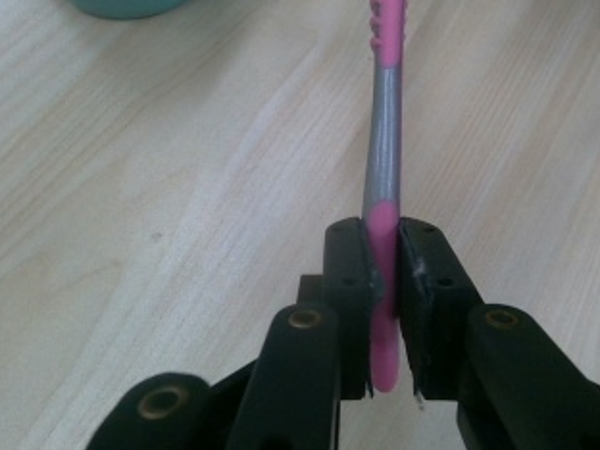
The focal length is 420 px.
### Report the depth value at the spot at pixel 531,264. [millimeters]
152 mm.

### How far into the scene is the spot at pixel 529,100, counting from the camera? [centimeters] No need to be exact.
17 cm.

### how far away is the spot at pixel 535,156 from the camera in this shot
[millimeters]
162 mm.

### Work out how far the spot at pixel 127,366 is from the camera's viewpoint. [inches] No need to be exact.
6 in.

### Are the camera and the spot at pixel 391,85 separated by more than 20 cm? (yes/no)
No.

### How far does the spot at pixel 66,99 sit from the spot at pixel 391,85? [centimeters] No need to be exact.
13 cm.

